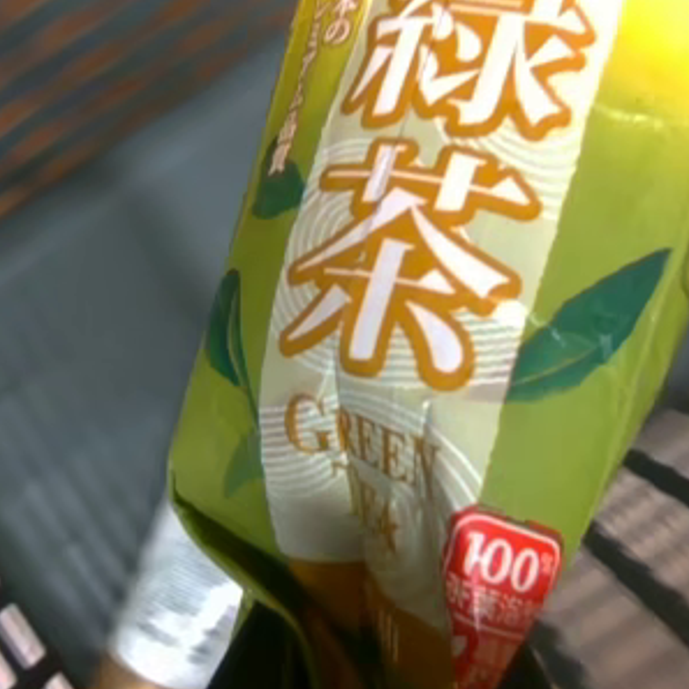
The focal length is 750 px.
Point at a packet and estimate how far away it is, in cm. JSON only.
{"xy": [521, 102], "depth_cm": 7.0}
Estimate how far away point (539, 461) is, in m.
0.068
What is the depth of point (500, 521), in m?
0.067
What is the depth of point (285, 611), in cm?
8.0
